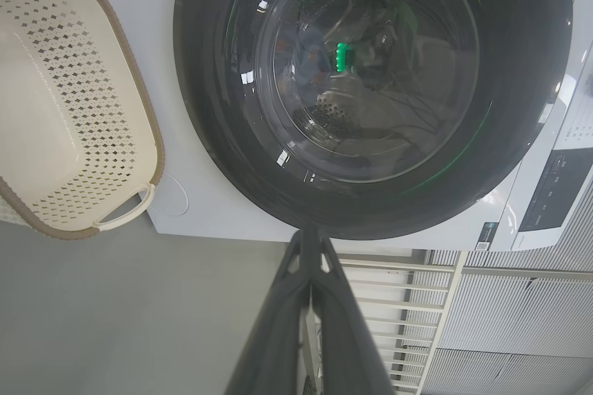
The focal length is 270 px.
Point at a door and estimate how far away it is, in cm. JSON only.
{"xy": [218, 132], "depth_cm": 38.6}
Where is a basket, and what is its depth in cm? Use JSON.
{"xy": [128, 121], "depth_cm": 41.9}
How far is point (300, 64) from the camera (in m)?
0.395
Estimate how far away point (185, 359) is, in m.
0.687
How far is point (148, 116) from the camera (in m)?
0.420
